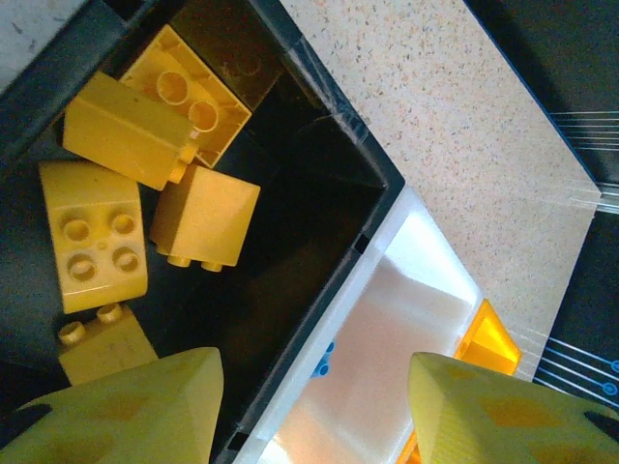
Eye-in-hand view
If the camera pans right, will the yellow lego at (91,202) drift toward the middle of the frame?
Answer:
No
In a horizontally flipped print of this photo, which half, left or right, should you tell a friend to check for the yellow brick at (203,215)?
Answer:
Right
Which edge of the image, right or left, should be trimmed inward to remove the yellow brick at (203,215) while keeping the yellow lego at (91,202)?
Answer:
Right
